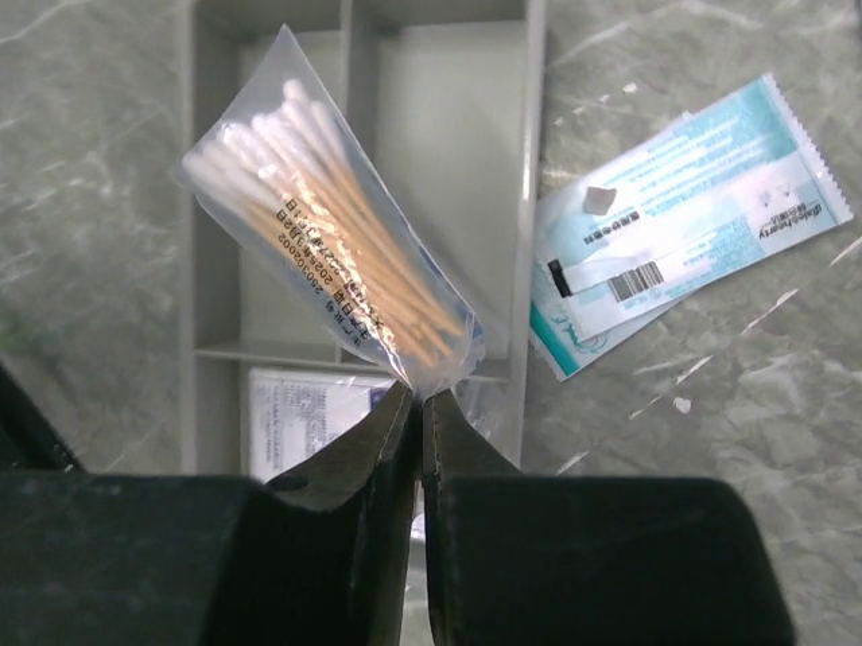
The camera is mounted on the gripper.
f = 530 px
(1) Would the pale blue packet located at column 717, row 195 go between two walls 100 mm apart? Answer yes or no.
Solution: Yes.
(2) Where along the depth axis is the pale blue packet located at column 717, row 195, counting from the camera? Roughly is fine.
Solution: ~0.20 m.
